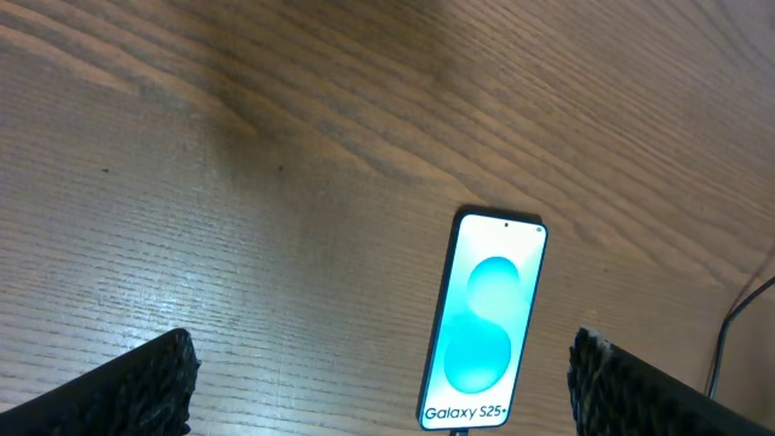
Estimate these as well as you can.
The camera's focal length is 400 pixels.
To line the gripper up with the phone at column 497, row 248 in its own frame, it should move 7.4 centimetres to the right and 6.6 centimetres down.
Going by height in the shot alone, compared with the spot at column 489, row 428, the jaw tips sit higher.
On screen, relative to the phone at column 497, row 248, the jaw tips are lower.
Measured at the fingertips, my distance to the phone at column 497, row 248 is 19.2 centimetres.
